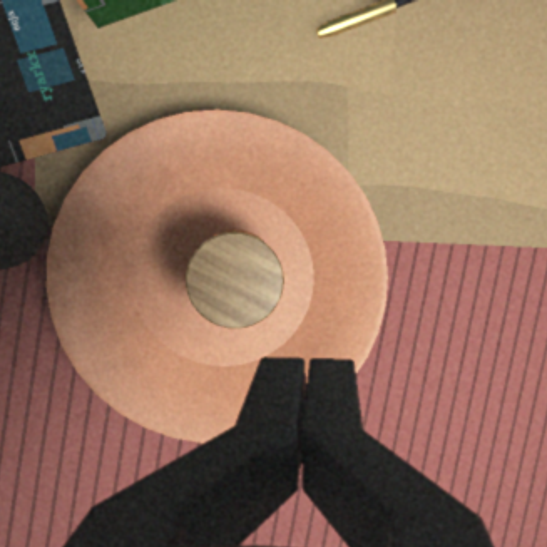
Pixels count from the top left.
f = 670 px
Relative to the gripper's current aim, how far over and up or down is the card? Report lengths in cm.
Left 14.5 cm, then up 2.4 cm
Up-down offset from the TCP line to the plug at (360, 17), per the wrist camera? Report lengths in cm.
Up 4.4 cm
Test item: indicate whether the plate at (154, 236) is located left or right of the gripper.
Left
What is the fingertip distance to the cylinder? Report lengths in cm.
Approx. 14.3 cm
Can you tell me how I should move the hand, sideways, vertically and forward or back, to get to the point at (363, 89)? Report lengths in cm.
Right 1.1 cm, then up 1.2 cm, then forward 22.5 cm
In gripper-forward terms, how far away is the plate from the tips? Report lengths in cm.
Approx. 17.5 cm
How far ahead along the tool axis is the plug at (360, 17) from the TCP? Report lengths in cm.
Approx. 23.0 cm
